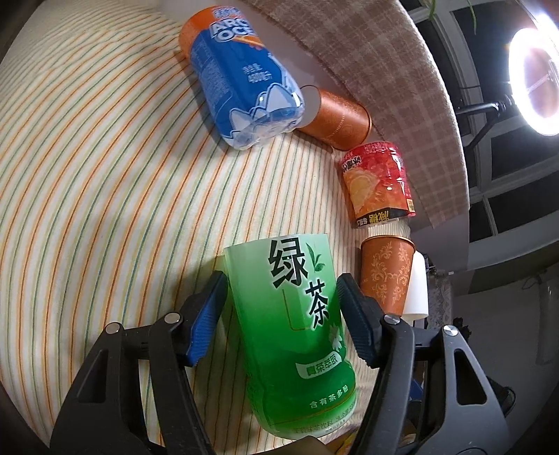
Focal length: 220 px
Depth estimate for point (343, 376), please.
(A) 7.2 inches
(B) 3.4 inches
(B)
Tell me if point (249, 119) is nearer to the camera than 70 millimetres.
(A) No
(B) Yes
(A)
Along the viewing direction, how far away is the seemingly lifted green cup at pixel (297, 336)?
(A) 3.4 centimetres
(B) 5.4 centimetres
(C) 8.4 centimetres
(C)
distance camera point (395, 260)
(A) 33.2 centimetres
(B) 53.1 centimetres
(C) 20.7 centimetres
(C)
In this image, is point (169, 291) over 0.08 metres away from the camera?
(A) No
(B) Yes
(B)
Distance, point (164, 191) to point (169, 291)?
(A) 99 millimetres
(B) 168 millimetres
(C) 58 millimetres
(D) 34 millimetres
(C)
